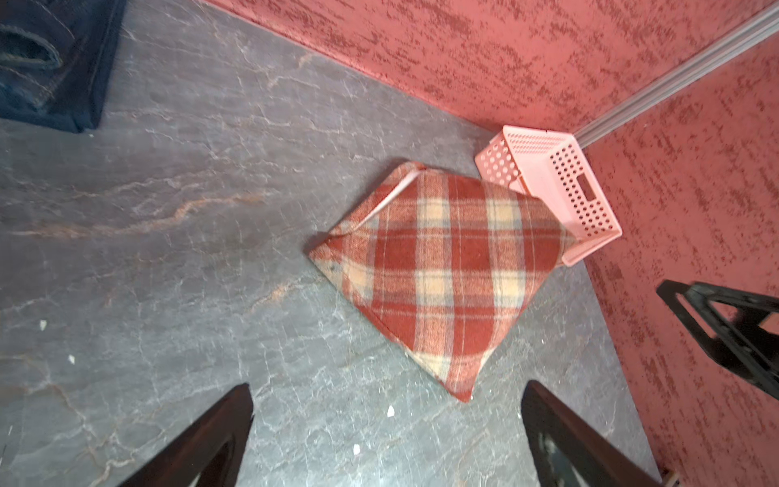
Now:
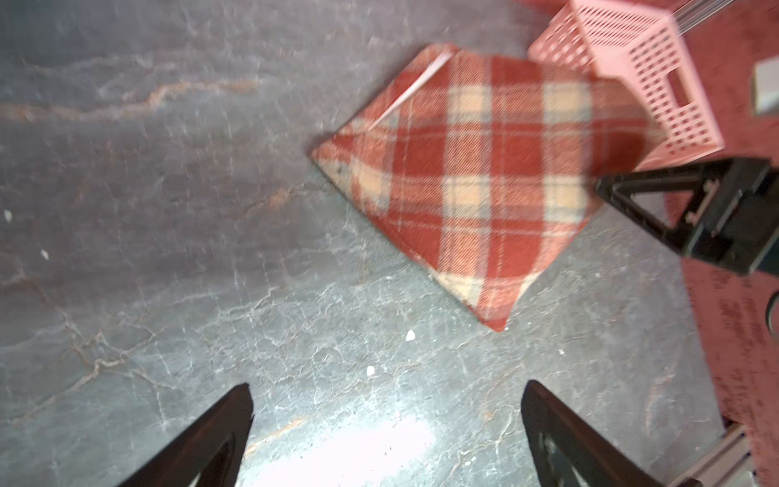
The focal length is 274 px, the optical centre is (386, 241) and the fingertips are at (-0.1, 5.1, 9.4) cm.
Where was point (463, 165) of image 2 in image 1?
[431, 261]
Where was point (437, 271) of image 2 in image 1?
[413, 351]
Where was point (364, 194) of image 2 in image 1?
[352, 287]
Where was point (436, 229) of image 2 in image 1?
[412, 316]
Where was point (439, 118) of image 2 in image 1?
[410, 223]
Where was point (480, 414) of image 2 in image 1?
[454, 483]
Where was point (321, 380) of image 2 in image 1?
[312, 463]
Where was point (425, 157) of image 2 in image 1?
[400, 254]
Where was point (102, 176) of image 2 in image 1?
[130, 283]
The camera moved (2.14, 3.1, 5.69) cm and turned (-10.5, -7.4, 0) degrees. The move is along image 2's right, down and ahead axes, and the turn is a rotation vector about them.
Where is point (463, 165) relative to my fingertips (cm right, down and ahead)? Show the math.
In image 1: (431, 261)
Lens distortion: small, but non-square pixels can throw off triangulation
Depth ≈ 26.1 cm
Right of the camera ≈ 7.3 cm
Down from the camera ≈ -6.7 cm
From the fingertips = (right, down, depth) - fingertips = (7.3, -6.7, 26.1) - (-0.1, 5.1, 9.4) = (7.4, -11.8, 16.7) cm
Between the fingers? no
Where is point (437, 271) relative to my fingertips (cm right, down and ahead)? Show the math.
In image 1: (413, 351)
Lens distortion: small, but non-square pixels can throw off triangulation
Depth ≈ 24.9 cm
Right of the camera ≈ 4.6 cm
Down from the camera ≈ 2.5 cm
From the fingertips = (right, down, depth) - fingertips = (4.6, 2.5, 24.9) - (-0.1, 5.1, 9.4) = (4.7, -2.6, 15.5) cm
Between the fingers? no
